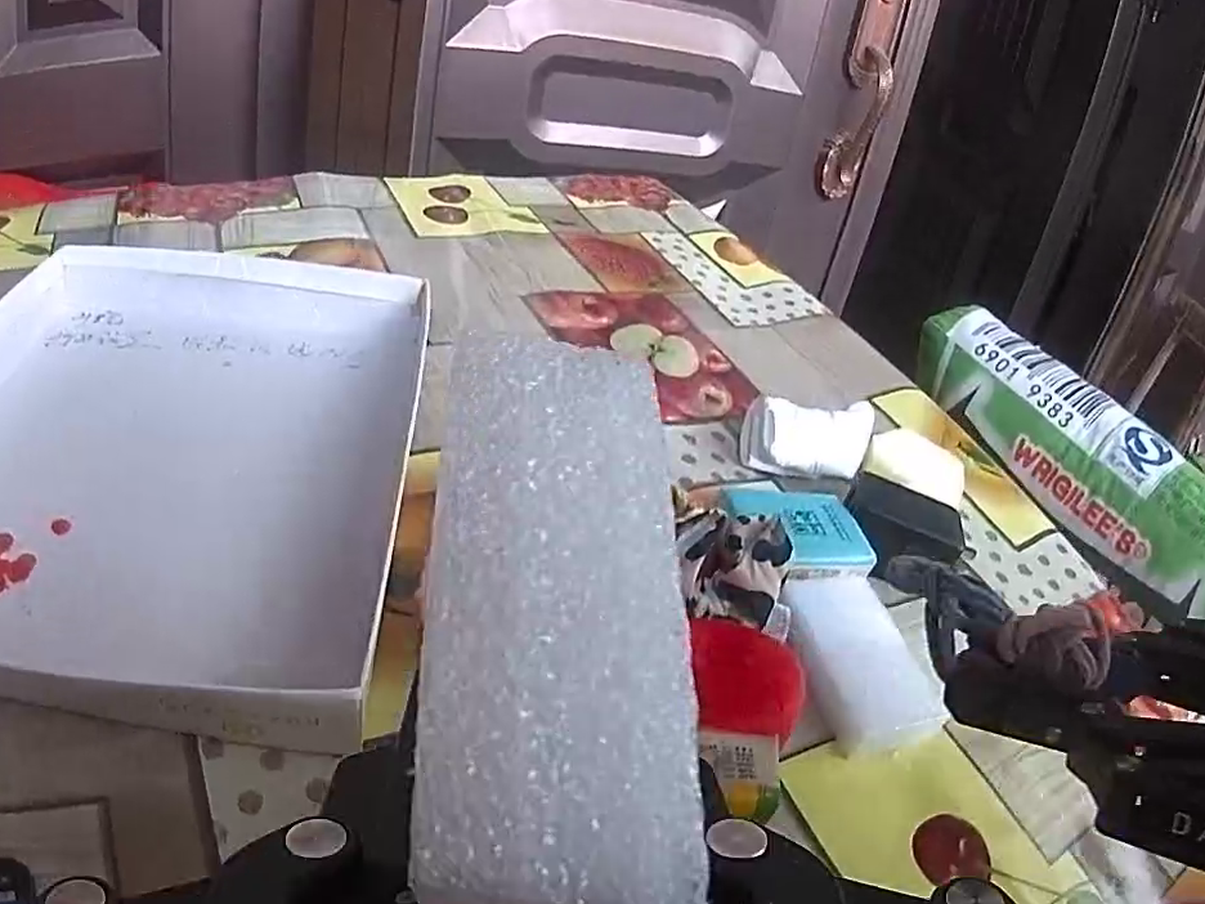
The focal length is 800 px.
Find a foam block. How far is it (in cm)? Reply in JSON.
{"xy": [560, 831], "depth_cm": 7.2}
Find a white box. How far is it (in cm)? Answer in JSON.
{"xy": [166, 447], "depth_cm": 37.3}
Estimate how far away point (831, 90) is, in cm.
99.5
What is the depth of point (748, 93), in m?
0.970
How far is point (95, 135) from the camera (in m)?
0.761
